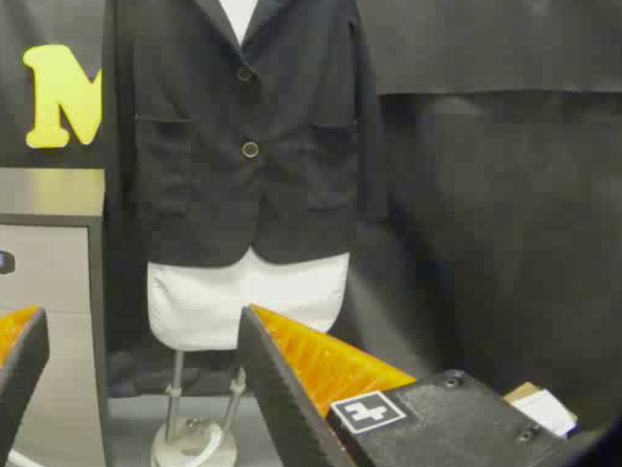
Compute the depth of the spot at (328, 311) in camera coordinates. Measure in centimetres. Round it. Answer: 73 centimetres
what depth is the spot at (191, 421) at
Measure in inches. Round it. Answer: 39 inches
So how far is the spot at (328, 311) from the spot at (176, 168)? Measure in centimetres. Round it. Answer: 41 centimetres
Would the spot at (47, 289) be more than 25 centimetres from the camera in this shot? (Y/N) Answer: Y
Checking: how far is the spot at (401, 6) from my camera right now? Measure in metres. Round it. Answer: 0.84 metres
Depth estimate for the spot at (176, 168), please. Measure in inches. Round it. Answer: 21 inches
